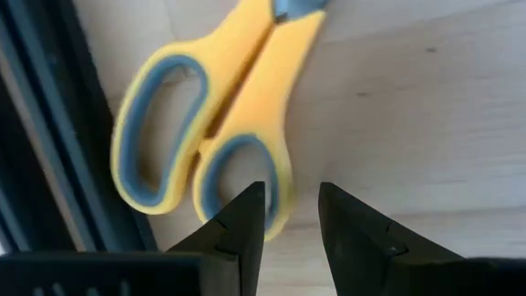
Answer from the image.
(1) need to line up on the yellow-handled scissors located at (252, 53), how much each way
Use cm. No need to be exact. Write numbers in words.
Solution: One centimetre left, then five centimetres up
